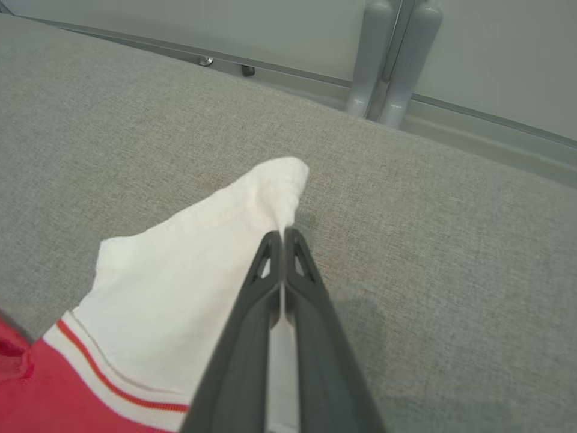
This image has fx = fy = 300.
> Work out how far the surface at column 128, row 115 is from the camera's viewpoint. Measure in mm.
In camera coordinates, the surface at column 128, row 115 has a depth of 205 millimetres.
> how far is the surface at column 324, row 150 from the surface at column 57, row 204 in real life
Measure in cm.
The distance separating the surface at column 57, row 204 and the surface at column 324, row 150 is roughly 18 centimetres.
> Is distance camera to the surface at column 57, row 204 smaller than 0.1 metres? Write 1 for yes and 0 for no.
0
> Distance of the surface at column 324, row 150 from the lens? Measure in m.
Looking through the camera, the surface at column 324, row 150 is about 0.20 metres away.
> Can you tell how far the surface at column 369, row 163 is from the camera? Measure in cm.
Looking through the camera, the surface at column 369, row 163 is about 19 centimetres away.
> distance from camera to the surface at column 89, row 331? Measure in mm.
From the lens, the surface at column 89, row 331 is about 143 millimetres away.
